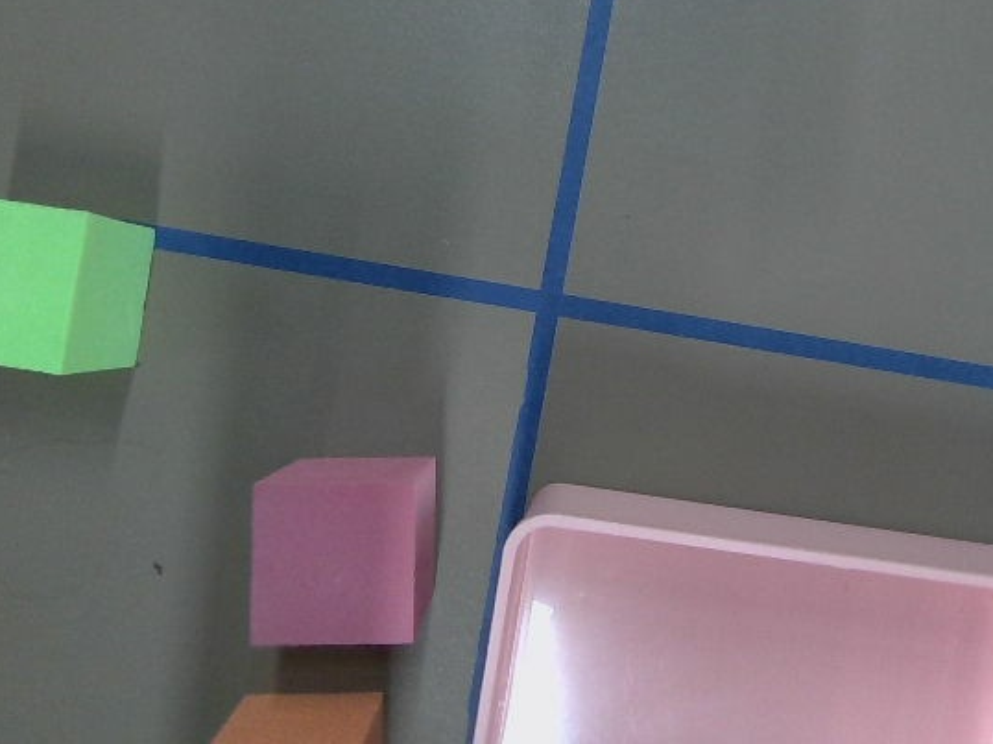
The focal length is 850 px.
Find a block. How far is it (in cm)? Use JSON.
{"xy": [69, 272], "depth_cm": 31.1}
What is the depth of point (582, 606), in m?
0.380
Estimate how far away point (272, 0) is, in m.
0.375
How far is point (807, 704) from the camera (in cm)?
38.5
